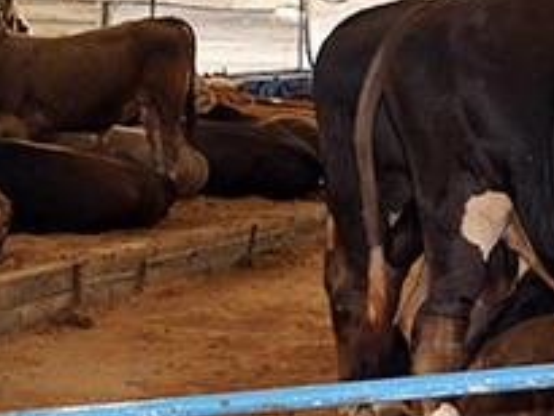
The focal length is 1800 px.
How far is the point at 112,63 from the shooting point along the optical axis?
14.9m

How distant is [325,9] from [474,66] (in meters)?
19.6

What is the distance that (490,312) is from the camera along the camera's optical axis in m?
6.85

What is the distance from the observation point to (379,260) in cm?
693

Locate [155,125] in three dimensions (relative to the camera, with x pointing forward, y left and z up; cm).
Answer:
(1498, 101, 68)

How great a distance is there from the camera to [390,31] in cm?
687

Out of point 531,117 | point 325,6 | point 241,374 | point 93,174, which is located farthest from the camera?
point 325,6

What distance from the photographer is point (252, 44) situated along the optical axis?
1016 inches

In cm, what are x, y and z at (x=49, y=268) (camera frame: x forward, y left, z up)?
(1107, 140, -37)

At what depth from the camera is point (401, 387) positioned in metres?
3.29

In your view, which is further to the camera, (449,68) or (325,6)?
(325,6)

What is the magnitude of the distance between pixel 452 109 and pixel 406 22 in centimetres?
46

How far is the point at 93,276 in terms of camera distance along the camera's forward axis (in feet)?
37.9

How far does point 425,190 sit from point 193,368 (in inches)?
144

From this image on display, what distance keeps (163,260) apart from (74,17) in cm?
918

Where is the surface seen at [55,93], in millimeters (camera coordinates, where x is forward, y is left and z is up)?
(14686, 1807, 936)

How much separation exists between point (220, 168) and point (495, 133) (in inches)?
385

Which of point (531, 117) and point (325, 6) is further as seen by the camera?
point (325, 6)

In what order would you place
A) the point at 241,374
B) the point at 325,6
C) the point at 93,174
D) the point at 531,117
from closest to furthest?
the point at 531,117, the point at 241,374, the point at 93,174, the point at 325,6

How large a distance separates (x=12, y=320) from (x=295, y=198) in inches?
230

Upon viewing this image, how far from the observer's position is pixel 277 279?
1306 cm

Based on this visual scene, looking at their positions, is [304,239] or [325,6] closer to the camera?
[304,239]

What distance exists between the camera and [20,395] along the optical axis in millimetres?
8909
